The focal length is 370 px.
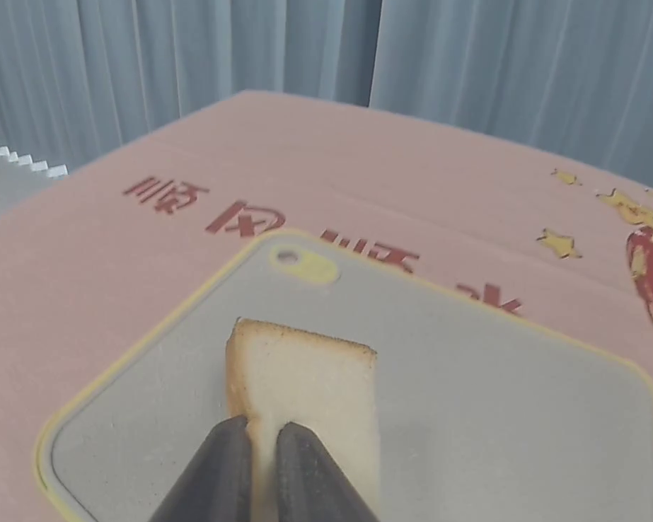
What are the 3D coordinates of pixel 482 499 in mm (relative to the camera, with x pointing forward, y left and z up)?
(127, -63, -92)

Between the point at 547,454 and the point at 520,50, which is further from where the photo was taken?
the point at 520,50

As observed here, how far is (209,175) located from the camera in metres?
0.304

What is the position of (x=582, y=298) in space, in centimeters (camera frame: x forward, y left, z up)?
(22.6, -17.3, -2.7)

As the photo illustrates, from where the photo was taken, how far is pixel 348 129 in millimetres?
414

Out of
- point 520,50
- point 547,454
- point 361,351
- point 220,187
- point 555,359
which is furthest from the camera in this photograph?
point 520,50

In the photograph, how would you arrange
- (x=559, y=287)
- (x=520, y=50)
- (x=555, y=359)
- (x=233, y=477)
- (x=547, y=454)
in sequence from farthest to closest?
(x=520, y=50)
(x=559, y=287)
(x=555, y=359)
(x=547, y=454)
(x=233, y=477)

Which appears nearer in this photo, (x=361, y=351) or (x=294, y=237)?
(x=361, y=351)

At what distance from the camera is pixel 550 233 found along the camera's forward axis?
0.283 m

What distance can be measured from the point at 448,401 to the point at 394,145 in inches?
11.56

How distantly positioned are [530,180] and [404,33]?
65.0cm

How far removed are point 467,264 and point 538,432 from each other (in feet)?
0.386

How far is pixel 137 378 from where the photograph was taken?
5.89 inches

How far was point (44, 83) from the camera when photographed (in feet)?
4.531

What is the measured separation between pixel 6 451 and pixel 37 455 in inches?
0.64

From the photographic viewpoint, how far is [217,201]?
272 mm

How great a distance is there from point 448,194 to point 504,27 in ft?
2.447

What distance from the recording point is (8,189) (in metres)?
1.658

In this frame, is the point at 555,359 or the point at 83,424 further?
the point at 555,359

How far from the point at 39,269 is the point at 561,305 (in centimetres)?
33.7

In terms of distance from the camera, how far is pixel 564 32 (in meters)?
0.680

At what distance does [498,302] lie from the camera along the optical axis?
0.216 meters

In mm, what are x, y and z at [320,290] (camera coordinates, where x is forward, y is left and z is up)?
(206, 3, -16)
